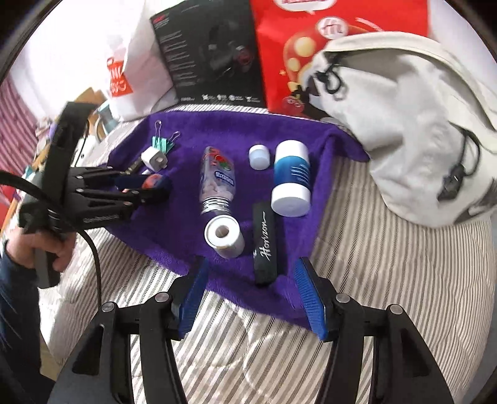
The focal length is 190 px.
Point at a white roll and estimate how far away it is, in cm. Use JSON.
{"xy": [224, 236], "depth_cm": 16.2}
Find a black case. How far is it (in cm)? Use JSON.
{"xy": [264, 242], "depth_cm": 16.3}
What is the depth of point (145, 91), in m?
0.306
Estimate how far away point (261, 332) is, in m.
0.137
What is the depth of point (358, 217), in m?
0.179
